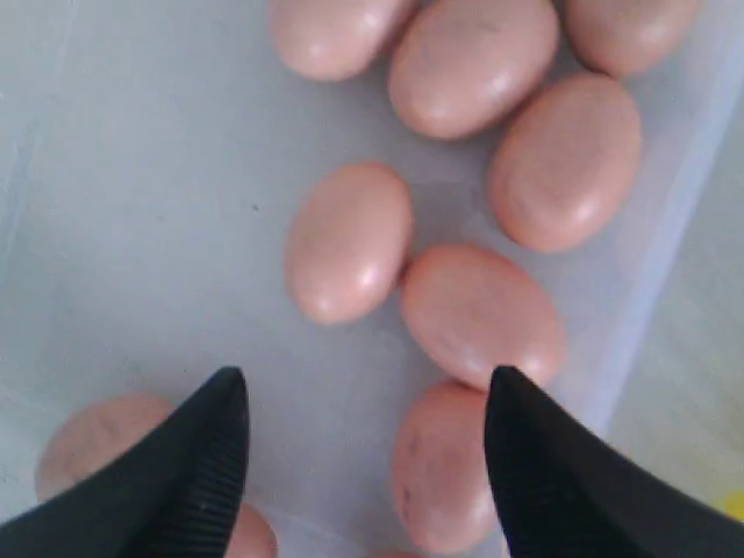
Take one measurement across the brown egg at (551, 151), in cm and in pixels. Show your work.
Actual size ≈ 4.1 cm
Opposite edges: (512, 126), (624, 199)
Size in the image = √((624 − 512)² + (199 − 126)²) = 134 px
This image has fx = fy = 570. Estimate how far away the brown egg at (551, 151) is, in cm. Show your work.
Depth = focal length × actual size / size in the image = 570 × 4.1 / 134 = 17.4 cm
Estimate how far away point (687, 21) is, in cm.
16.6
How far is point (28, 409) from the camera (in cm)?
24.7
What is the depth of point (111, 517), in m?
0.07
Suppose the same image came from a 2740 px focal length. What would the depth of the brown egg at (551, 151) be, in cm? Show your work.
Depth = focal length × actual size / size in the image = 2740 × 4.1 / 134 = 83.8 cm
